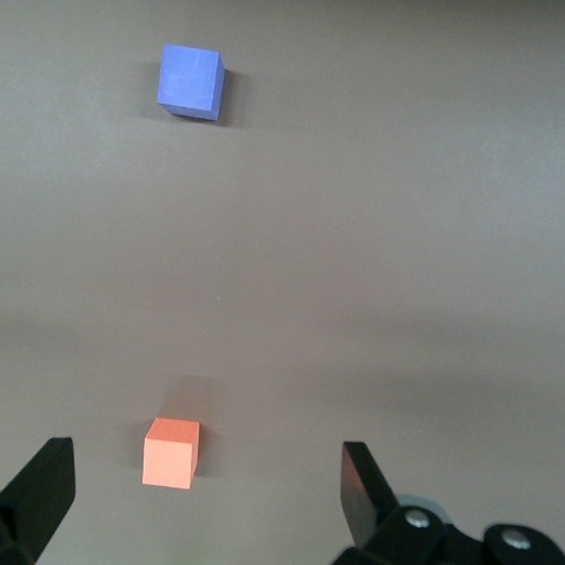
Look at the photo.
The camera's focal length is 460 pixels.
<question>Which of the sky-blue blue block located at 190,87 or the orange block located at 172,440 survives longer if the picture is cropped downward from its top?</question>
<answer>the orange block</answer>
<question>Gripper yanks the orange block located at 172,440 sideways, camera view: which way does it go, right or left?</question>
<answer>right</answer>
<question>Reading the photo row by row from the top, which of the sky-blue blue block located at 190,87 or the orange block located at 172,440 would you reach first?</question>
<answer>the sky-blue blue block</answer>
<question>If the sky-blue blue block located at 190,87 slid sideways at a constant speed, which way, left or right, would get it out of the photo sooner?</question>
<answer>left</answer>
